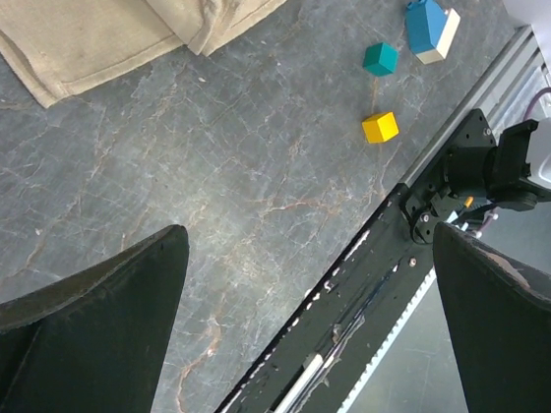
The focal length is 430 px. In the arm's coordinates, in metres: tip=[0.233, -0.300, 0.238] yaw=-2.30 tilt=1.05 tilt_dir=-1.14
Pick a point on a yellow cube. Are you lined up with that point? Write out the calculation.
Yellow cube: at (381, 128)
Where the gripper would land if lowered vertically: (147, 210)
Error right in the image ≈ 0.233 m
Error up in the image ≈ 0.081 m
Image right, in the arm's axes = (cos(yaw), sin(yaw)) = (cos(-2.30), sin(-2.30)) = (-0.666, -0.746)
Image up, in the arm's axes = (-sin(yaw), cos(yaw)) = (0.746, -0.666)
Move = error right × image right + error up × image up = 0.233 × (-0.666, -0.746) + 0.081 × (0.746, -0.666) = (-0.095, -0.228) m
Goal = tip + move = (0.233, -0.300) + (-0.095, -0.228) = (0.138, -0.528) m
Length of the move = √((-0.095)² + (-0.228)²) = 0.247 m
Lined up (within 0.02 m)? 0.247 ≥ 0.02, so no
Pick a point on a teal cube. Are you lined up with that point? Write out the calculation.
Teal cube: at (381, 54)
Where the gripper would land if lowered vertically: (147, 210)
Error right in the image ≈ 0.231 m
Error up in the image ≈ 0.160 m
Image right, in the arm's axes = (cos(yaw), sin(yaw)) = (cos(-2.30), sin(-2.30)) = (-0.666, -0.746)
Image up, in the arm's axes = (-sin(yaw), cos(yaw)) = (0.746, -0.666)
Move = error right × image right + error up × image up = 0.231 × (-0.666, -0.746) + 0.160 × (0.746, -0.666) = (-0.034, -0.279) m
Goal = tip + move = (0.233, -0.300) + (-0.034, -0.279) = (0.199, -0.579) m
Length of the move = √((-0.034)² + (-0.279)²) = 0.281 m
Lined up (within 0.02 m)? 0.281 ≥ 0.02, so no
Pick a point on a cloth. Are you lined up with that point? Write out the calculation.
Cloth: at (85, 7)
Where the gripper would land if lowered vertically: (147, 210)
Error right in the image ≈ -0.047 m
Error up in the image ≈ 0.151 m
Image right, in the arm's axes = (cos(yaw), sin(yaw)) = (cos(-2.30), sin(-2.30)) = (-0.666, -0.746)
Image up, in the arm's axes = (-sin(yaw), cos(yaw)) = (0.746, -0.666)
Move = error right × image right + error up × image up = -0.047 × (-0.666, -0.746) + 0.151 × (0.746, -0.666) = (0.144, -0.066) m
Goal = tip + move = (0.233, -0.300) + (0.144, -0.066) = (0.377, -0.366) m
Length of the move = √(0.144² + (-0.066)²) = 0.158 m
Lined up (within 0.02 m)? 0.158 ≥ 0.02, so no
